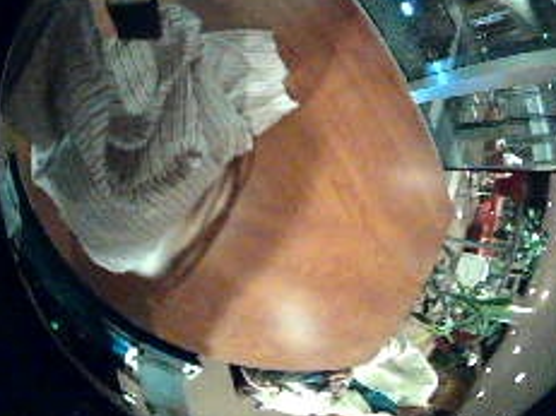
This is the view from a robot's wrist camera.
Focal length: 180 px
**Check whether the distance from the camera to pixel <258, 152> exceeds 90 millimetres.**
yes

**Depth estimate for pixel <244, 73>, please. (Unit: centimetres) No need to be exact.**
~15 centimetres

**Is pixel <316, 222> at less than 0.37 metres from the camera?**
yes

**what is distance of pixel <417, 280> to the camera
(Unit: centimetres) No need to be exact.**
~44 centimetres

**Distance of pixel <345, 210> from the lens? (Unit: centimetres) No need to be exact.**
~26 centimetres

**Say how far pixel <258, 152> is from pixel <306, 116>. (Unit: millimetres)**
~78 millimetres

